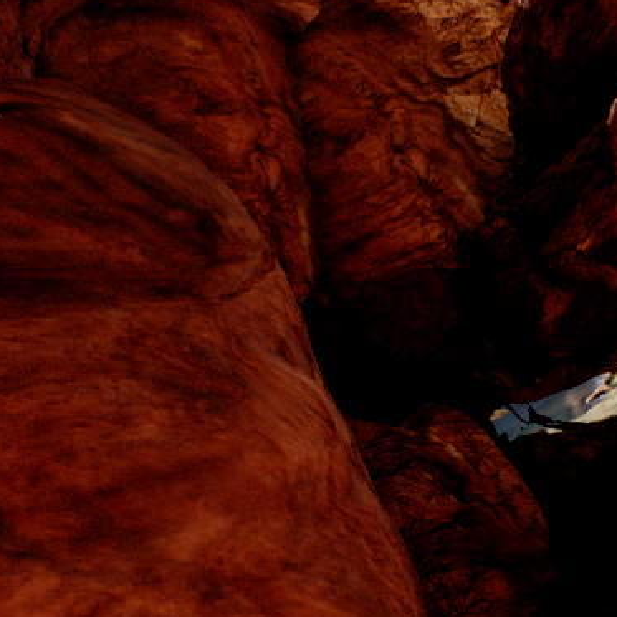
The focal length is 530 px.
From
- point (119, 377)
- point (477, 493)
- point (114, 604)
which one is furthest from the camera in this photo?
point (477, 493)

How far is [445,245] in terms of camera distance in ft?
60.2

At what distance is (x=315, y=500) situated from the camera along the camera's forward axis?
7.95 metres

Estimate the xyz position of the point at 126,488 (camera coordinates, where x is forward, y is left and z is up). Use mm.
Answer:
(6664, 2188, -2261)

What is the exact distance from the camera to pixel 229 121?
17153mm

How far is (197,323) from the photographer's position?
9414 millimetres

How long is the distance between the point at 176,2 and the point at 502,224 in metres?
11.6

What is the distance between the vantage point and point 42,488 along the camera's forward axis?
21.3 feet

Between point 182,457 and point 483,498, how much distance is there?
9.96 meters

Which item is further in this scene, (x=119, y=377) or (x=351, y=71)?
(x=351, y=71)

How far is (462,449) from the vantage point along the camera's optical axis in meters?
14.9

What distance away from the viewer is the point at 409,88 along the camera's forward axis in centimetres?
1960

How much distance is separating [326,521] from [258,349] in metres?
3.63

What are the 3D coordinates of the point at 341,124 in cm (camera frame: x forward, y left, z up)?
(1873, -128, 592)

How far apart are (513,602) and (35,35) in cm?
2123

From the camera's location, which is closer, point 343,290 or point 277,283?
point 277,283

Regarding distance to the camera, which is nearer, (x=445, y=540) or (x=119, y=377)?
(x=119, y=377)

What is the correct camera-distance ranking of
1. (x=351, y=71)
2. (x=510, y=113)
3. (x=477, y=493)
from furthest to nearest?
1. (x=510, y=113)
2. (x=351, y=71)
3. (x=477, y=493)

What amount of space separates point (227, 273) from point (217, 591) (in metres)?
6.43

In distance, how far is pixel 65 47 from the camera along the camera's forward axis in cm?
1784

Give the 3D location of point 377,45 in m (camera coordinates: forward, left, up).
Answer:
(20.23, -2.68, 9.12)

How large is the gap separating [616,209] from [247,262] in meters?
8.75

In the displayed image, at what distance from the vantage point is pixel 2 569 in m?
5.88
